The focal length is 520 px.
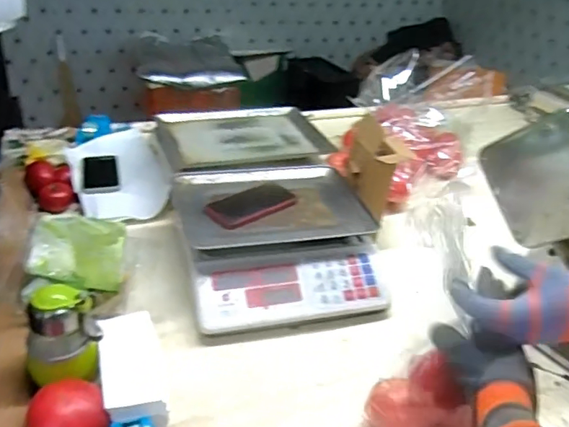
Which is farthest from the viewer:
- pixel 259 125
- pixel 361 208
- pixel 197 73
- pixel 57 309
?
pixel 197 73

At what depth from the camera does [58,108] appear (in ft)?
8.718

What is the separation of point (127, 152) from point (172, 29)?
1648 millimetres

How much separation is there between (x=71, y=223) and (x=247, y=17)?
2.223 meters

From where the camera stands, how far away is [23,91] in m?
2.557

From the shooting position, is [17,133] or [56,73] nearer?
[17,133]

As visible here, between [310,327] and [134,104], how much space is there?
222.5cm

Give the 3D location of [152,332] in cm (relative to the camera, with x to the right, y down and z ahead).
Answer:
(-18.9, 17.0, 74.5)

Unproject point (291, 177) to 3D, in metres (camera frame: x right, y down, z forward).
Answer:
(0.014, -0.069, 0.979)

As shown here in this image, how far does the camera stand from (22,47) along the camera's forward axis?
8.077ft

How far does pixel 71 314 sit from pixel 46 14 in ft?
7.366

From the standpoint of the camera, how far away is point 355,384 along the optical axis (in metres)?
0.729

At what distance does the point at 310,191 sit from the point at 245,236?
16.7 cm

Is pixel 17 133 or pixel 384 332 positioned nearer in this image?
pixel 384 332

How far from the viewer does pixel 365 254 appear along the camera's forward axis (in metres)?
0.877

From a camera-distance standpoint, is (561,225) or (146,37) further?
(146,37)

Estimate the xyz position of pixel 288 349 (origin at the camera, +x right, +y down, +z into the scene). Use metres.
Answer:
(0.006, 0.207, 0.791)

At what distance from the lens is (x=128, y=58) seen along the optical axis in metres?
2.632

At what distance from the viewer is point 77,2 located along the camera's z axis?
243.4cm

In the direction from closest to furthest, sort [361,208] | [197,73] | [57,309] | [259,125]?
1. [57,309]
2. [361,208]
3. [259,125]
4. [197,73]

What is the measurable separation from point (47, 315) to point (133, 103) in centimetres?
228.9

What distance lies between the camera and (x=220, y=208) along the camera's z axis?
2.884 feet

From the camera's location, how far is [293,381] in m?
0.743
